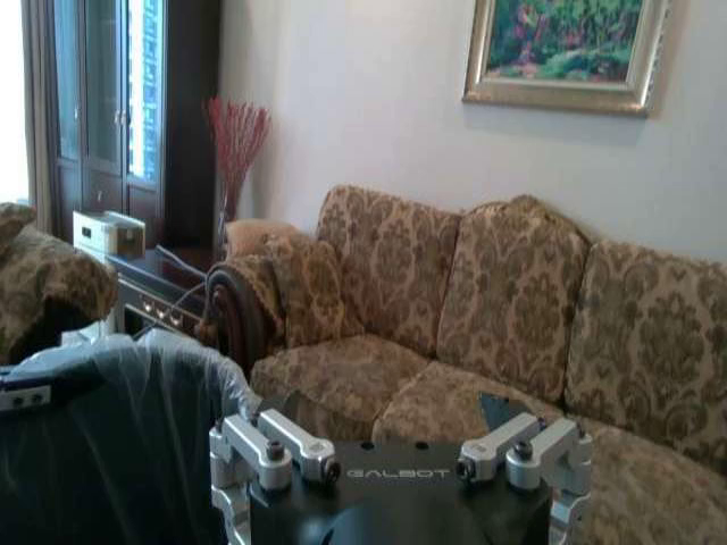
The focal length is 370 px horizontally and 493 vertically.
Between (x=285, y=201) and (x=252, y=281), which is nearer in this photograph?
(x=252, y=281)

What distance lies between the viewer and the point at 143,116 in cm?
258.0

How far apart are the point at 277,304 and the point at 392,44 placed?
130.8cm

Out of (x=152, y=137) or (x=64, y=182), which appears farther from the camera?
(x=64, y=182)

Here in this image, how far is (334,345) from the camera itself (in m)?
1.61

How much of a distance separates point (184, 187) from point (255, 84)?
2.417ft

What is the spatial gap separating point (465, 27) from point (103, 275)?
185.5cm

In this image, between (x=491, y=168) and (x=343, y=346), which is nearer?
(x=343, y=346)

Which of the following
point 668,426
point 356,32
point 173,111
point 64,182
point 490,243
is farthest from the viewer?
point 64,182

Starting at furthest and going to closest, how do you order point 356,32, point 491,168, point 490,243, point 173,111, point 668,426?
point 173,111 > point 356,32 > point 491,168 > point 490,243 > point 668,426

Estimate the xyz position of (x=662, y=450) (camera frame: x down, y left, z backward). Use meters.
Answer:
(0.453, -1.039, -1.276)

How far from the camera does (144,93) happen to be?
8.335 feet

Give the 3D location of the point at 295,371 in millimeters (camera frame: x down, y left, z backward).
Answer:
(264, 261, -1386)

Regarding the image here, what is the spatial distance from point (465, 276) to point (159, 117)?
2.10 m

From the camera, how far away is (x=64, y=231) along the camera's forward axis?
3078 millimetres

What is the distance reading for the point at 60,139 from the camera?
3081 mm

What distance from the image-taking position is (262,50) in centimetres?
252.6

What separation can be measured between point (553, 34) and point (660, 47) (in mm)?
418

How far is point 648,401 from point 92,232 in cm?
284.6

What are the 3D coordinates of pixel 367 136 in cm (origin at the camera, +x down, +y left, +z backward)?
(-63.0, -1.0, -220.7)

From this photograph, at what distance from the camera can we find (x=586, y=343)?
1437 millimetres

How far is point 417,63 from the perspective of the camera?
203.6 centimetres

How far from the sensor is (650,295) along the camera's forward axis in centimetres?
135.5
